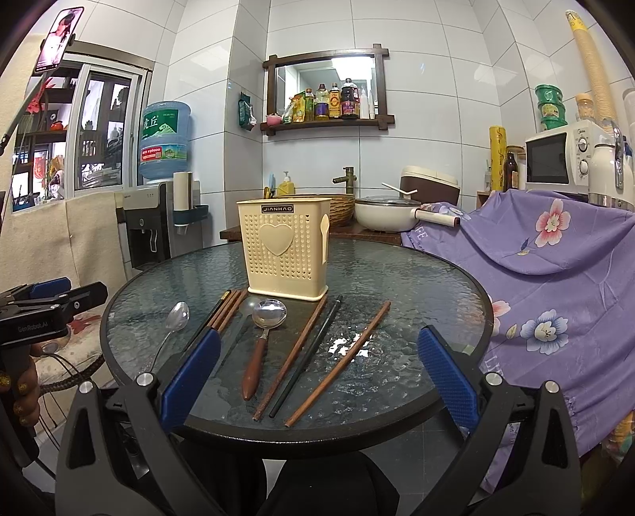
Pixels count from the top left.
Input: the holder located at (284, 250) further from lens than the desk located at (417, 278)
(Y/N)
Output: N.
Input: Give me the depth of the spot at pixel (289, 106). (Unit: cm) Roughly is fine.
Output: 122 centimeters.
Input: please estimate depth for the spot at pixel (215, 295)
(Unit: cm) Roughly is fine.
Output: 40 centimeters.
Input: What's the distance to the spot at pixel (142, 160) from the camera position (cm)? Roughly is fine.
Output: 87 centimeters.
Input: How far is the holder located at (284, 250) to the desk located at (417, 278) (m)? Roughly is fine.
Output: 0.28 meters.
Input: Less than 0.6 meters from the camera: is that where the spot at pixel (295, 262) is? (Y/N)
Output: Y.
